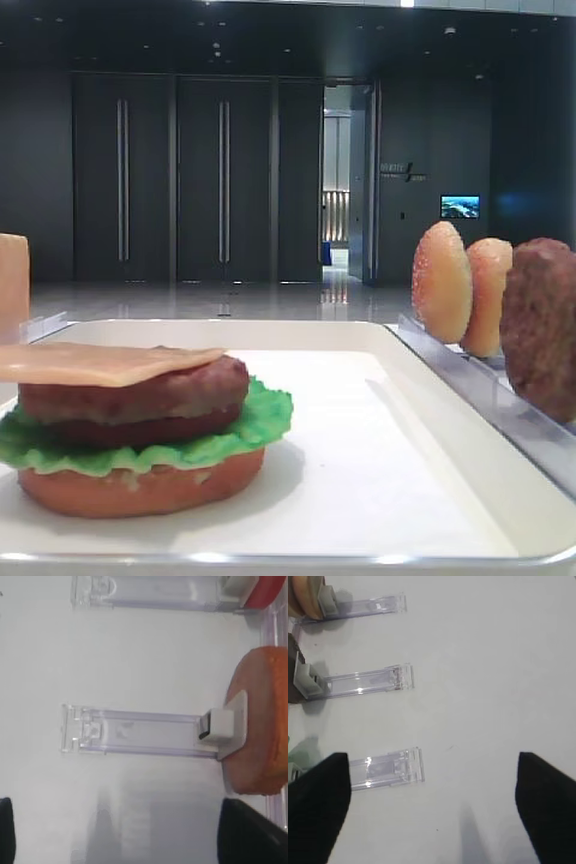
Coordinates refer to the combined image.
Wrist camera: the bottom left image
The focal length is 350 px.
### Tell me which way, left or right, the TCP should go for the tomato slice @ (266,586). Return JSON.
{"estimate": "right"}

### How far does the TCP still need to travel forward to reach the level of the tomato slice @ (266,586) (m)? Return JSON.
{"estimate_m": 0.184}

